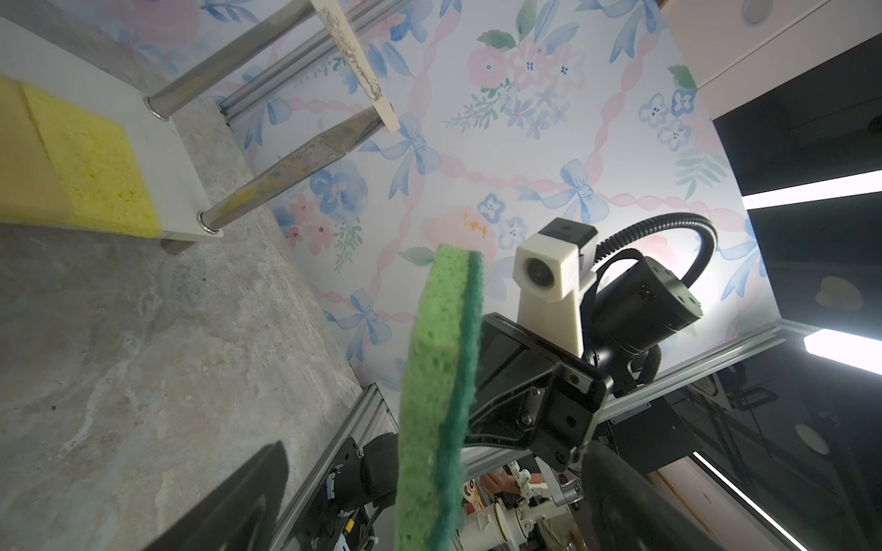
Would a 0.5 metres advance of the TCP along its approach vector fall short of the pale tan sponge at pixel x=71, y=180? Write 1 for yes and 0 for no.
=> 0
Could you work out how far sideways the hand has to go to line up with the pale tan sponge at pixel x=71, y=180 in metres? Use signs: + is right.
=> -0.306
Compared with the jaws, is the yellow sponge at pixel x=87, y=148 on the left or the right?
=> left
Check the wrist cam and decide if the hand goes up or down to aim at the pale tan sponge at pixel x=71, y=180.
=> up
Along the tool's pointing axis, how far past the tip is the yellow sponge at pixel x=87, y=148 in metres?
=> 0.254
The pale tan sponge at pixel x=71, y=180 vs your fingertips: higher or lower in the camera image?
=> higher
